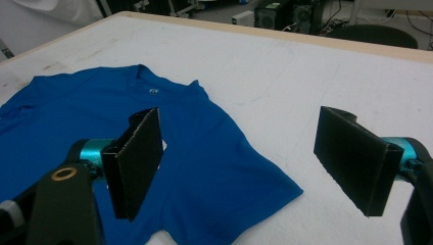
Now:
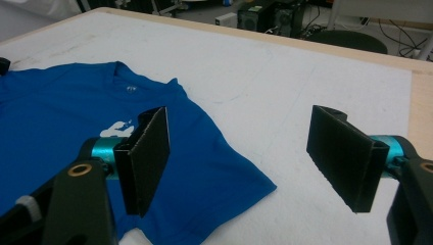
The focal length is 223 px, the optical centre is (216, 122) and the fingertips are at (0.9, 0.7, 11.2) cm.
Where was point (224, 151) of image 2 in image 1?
[247, 154]
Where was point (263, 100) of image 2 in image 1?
[286, 101]
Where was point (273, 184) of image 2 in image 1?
[299, 188]
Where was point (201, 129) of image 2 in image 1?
[223, 131]
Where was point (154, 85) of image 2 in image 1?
[176, 87]
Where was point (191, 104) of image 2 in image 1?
[213, 106]
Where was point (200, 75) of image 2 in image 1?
[221, 76]
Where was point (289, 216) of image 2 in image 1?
[317, 222]
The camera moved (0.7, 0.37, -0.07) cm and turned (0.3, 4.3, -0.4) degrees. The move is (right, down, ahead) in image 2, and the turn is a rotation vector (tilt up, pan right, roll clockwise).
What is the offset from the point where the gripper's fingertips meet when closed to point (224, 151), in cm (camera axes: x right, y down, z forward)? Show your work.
In image 1: (247, 154)
Lens distortion: small
Without the rotation = (247, 154) rotated by (-0.3, -4.3, 0.4) degrees = (230, 155)
Shift in x = 230 - 224 = 6 px, too small to triangulate
Depth by eye ~ 23.2 cm
Right of the camera = (x - centre x) * depth / focal length = (224 - 216) * 23.2 / 223 = 0.8 cm
Down from the camera = (y - centre y) * depth / focal length = (151 - 122) * 23.2 / 223 = 3.0 cm
From the fingertips = (right, down, depth) - fingertips = (0.8, 3.0, 23.2) - (0.9, 0.7, 11.2) = (-0.1, 2.3, 12.0) cm
Would the fingertips close on that exact spot? no
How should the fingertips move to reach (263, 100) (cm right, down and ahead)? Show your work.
In image 1: (286, 101)
Lens distortion: small
Without the rotation = (286, 101) rotated by (-0.3, -4.3, 0.4) degrees = (268, 103)
Shift in x = 268 - 263 = 5 px, too small to triangulate
Depth by eye ~ 29.9 cm
Right of the camera = (x - centre x) * depth / focal length = (263 - 216) * 29.9 / 223 = 6.3 cm
Down from the camera = (y - centre y) * depth / focal length = (100 - 122) * 29.9 / 223 = -2.9 cm
From the fingertips = (right, down, depth) - fingertips = (6.3, -2.9, 29.9) - (0.9, 0.7, 11.2) = (5.4, -3.6, 18.7) cm
Would the fingertips close on that exact spot? no
